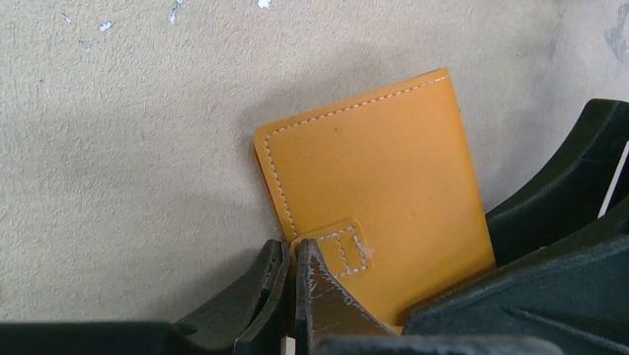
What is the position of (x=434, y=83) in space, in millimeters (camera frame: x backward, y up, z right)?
(-145, 32, 41)

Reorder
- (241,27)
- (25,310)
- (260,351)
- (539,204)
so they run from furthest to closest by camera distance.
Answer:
(539,204), (241,27), (25,310), (260,351)

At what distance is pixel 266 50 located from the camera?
149 millimetres

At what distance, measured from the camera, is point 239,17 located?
143 millimetres

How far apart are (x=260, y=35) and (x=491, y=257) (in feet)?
0.397

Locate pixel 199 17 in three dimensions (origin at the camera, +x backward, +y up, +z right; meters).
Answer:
(-0.136, 0.052, -0.037)

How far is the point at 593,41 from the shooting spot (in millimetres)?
272

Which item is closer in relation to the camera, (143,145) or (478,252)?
(143,145)

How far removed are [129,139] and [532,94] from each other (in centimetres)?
21.5

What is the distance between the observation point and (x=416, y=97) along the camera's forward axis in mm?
144

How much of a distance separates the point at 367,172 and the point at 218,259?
60 millimetres

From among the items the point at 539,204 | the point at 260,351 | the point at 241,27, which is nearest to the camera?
the point at 260,351

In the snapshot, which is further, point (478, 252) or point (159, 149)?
point (478, 252)

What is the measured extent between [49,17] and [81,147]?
36 mm

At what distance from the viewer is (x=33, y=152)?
0.376 ft

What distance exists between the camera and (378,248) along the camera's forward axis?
15.5 centimetres

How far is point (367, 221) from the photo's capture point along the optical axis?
15.2 cm

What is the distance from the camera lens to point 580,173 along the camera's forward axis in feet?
0.560

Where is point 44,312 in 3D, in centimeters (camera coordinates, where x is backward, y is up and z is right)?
(-11.9, -3.8, -7.6)

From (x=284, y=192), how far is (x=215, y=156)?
26 millimetres

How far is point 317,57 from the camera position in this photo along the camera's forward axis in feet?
0.528

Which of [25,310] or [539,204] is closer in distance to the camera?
[25,310]

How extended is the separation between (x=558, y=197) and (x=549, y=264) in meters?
0.050
